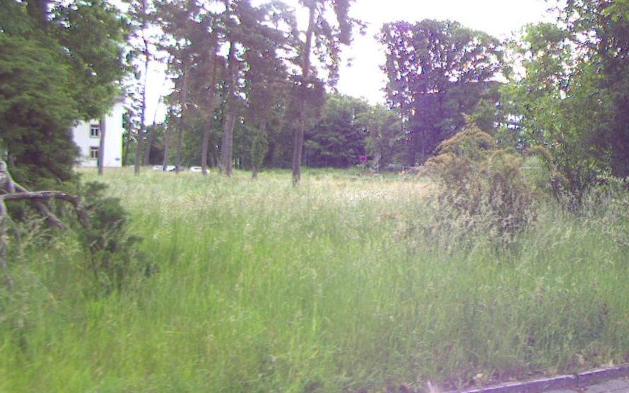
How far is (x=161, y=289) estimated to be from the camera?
6.63 meters

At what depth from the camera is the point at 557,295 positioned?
19.4ft

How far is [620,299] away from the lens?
6212 mm

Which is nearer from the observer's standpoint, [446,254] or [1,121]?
[446,254]

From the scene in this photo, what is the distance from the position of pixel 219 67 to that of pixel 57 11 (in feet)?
133

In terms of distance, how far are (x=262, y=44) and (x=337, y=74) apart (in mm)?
19799

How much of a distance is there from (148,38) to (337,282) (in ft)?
228

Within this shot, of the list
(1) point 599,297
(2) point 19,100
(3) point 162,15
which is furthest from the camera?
(3) point 162,15

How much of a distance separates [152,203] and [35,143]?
69.6 inches

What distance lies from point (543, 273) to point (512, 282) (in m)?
0.42

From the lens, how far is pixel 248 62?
6299 cm

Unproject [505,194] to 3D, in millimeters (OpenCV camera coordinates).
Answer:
(2905, -24, 10315)

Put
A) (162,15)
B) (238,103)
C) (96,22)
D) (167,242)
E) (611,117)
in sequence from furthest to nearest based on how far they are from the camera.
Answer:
(162,15), (238,103), (96,22), (611,117), (167,242)

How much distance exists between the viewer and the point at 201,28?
62.9 m

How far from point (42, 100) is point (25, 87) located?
0.39 metres

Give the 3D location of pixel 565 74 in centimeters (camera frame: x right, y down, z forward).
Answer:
(788, -367, 2091)

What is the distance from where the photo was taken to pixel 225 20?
2402 inches

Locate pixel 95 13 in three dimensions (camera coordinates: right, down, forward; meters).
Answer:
(-9.76, -8.03, 33.90)

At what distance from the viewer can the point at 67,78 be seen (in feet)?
110

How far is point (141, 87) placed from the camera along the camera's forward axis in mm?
72008

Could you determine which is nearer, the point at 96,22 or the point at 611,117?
the point at 611,117

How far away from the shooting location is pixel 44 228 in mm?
10309

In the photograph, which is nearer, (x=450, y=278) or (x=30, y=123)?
(x=450, y=278)
